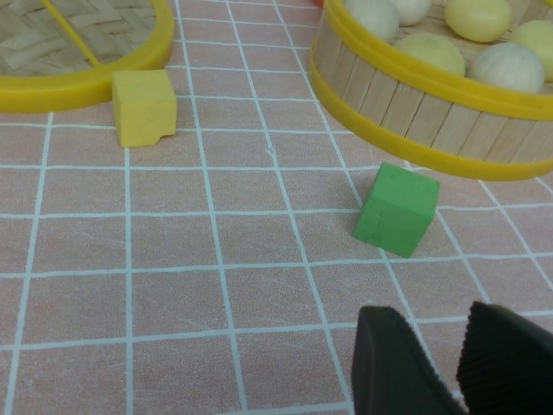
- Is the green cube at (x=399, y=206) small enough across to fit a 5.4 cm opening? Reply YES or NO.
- YES
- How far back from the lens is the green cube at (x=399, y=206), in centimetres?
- about 29.8 cm
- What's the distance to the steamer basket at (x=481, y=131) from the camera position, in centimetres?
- about 35.7 cm
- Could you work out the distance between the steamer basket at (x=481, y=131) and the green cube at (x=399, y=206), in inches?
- about 4.3 in
